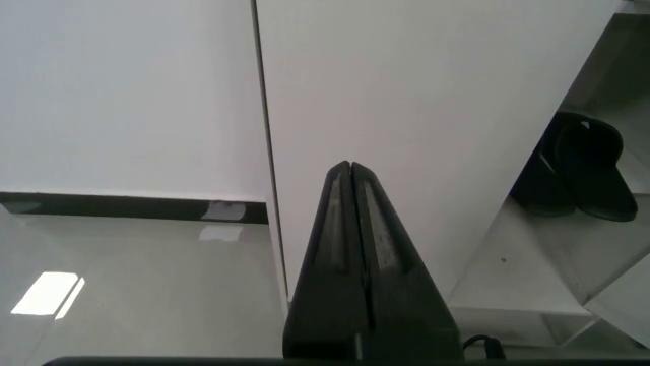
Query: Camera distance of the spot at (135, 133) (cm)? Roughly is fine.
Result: 64 cm
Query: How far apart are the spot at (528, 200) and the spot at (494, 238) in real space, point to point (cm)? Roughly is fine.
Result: 22 cm
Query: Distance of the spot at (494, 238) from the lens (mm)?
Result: 605 mm
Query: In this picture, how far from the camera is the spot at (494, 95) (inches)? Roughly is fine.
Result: 12 in
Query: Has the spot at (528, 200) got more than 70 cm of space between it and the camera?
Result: no
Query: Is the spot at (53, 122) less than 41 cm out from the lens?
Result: no
